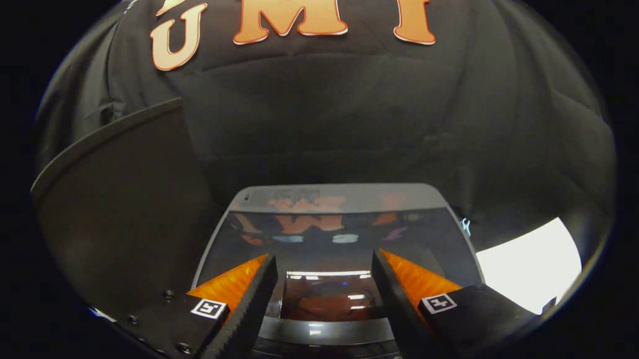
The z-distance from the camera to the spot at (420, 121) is 64.4 cm.
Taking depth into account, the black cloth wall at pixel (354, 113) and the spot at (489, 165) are 73.8 cm apart.
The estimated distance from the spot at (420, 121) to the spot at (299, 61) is 47.8 cm.
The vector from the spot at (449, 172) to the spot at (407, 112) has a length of 38.9 cm.
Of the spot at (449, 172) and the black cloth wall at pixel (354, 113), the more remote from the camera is the spot at (449, 172).
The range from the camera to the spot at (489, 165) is 72.9 cm.
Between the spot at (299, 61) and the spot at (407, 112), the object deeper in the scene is the spot at (407, 112).
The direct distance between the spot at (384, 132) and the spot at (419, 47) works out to 39.1 cm.
